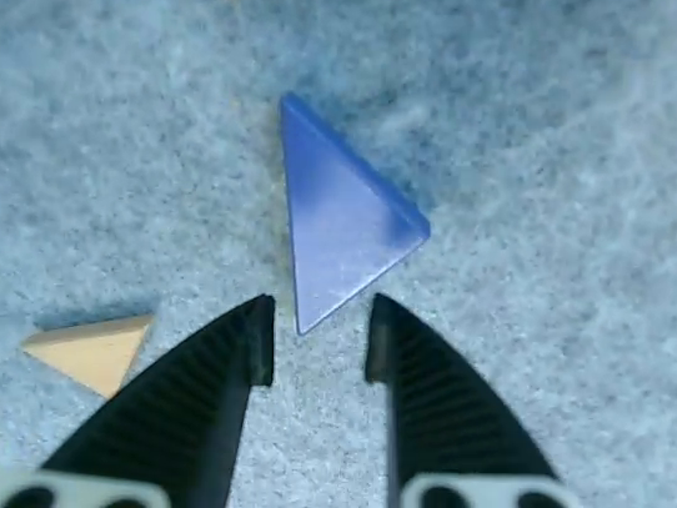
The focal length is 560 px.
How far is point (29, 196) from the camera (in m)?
0.162
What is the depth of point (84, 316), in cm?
17.8
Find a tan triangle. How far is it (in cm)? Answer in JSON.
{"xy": [94, 352], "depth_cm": 17.2}
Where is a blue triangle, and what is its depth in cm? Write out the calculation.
Location: (355, 226)
Endpoints: (289, 214), (414, 205)
Size in the image = sqrt((414 - 289)**2 + (214 - 205)**2) = 125 px
Real size ~ 3.0 cm
Distance = focal length * real size / size in the image = 560 * 3.0 / 125 = 13.4 cm
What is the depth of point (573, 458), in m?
0.167
